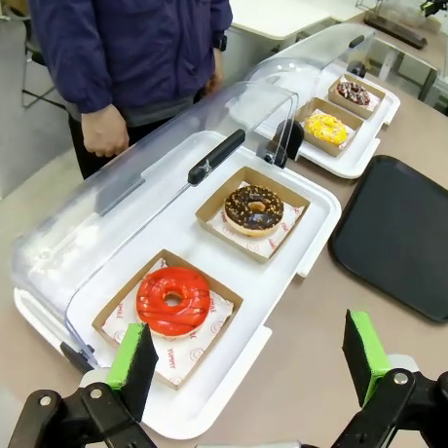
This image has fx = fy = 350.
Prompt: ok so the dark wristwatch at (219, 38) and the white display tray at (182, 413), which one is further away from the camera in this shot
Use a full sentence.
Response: Comparing the white display tray at (182, 413) and the dark wristwatch at (219, 38), the more distant object is the dark wristwatch.

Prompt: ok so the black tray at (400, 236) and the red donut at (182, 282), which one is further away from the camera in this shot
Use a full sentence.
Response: Comparing the red donut at (182, 282) and the black tray at (400, 236), the more distant object is the black tray.

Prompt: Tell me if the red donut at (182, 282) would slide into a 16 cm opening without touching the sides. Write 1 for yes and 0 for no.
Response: 1

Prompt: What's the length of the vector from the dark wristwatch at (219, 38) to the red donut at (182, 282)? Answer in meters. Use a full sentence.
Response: The dark wristwatch at (219, 38) and the red donut at (182, 282) sit about 0.602 m from each other.

